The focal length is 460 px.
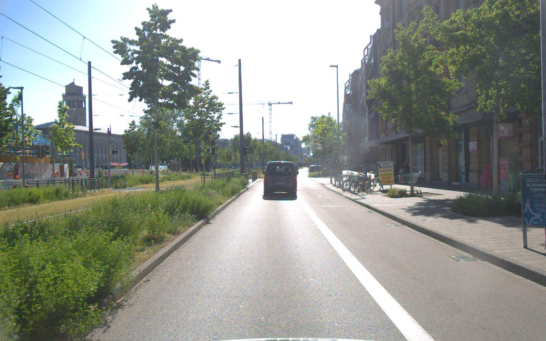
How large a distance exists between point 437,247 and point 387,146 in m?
31.8

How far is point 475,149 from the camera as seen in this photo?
81.2ft

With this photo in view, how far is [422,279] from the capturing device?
651 centimetres

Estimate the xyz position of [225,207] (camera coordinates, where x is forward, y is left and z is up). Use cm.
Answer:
(1689, 192, -138)

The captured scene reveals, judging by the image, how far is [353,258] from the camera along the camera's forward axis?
26.3 feet

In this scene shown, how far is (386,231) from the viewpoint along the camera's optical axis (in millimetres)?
11301

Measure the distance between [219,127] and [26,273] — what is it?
66.6ft

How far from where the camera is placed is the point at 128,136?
152 ft

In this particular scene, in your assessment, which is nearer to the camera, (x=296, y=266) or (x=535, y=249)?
(x=296, y=266)

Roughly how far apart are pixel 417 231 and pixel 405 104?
37.3ft

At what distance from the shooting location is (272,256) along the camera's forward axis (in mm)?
8033

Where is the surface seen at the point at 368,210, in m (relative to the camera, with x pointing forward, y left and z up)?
(16.51, -3.28, -1.47)

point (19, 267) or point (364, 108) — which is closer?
point (19, 267)

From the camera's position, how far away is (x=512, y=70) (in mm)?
12580

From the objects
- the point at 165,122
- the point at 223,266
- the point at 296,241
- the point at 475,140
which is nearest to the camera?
the point at 223,266

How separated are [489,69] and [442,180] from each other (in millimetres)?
17480

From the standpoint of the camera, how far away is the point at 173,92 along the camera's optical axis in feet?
44.9

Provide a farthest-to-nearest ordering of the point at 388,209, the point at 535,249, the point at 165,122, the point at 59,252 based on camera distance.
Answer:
the point at 388,209 > the point at 165,122 > the point at 535,249 > the point at 59,252

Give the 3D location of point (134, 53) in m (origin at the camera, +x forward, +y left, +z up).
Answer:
(13.41, 4.17, 3.17)

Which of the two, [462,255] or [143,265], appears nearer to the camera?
[143,265]

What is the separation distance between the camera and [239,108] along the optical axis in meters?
37.3

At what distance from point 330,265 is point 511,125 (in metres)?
17.0

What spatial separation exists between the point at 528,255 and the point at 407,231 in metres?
4.10
